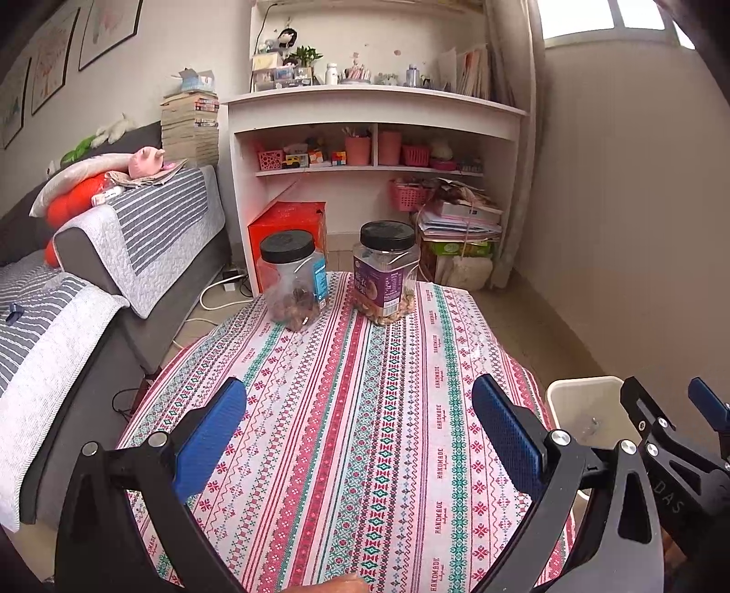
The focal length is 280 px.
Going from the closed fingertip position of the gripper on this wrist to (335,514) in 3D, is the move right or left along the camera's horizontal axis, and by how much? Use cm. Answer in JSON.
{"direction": "left", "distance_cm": 2.6}

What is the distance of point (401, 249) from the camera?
441 mm

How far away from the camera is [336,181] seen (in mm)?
1208

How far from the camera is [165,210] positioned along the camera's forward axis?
68.8 centimetres

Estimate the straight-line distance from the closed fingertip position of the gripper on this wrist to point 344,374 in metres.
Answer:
0.297

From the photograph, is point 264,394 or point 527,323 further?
point 527,323

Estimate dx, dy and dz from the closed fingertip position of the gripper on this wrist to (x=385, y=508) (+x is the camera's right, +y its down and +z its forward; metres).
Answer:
(0.029, 0.193, 0.117)

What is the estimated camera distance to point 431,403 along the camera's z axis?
369 millimetres

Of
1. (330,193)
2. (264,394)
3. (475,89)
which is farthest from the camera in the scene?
(330,193)

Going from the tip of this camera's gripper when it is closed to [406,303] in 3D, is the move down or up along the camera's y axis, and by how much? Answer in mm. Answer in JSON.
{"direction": "up", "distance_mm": 33}

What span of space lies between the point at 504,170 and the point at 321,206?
762 millimetres

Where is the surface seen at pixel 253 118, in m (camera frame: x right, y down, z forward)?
(-0.326, -0.566, 0.689)

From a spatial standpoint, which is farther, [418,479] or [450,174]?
[450,174]

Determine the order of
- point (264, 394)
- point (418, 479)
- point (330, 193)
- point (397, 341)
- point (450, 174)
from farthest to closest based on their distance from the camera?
point (330, 193) → point (450, 174) → point (397, 341) → point (264, 394) → point (418, 479)

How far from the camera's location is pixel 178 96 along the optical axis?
0.692 m

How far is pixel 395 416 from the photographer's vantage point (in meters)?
0.355

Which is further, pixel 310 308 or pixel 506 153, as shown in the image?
pixel 506 153

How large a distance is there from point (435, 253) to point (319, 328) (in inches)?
26.70

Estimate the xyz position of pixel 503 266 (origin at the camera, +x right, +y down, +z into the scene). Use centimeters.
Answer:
(57.1, -14.2, 100.1)

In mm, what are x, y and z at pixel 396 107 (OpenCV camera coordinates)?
(112, -594, 703)

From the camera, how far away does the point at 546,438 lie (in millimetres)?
63

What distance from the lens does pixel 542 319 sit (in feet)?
2.947

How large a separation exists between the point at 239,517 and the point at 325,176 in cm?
126.1

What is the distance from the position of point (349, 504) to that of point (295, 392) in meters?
0.181

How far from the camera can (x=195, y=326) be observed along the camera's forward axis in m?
0.890

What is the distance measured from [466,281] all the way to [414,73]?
2.906 feet

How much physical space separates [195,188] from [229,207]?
0.999 ft
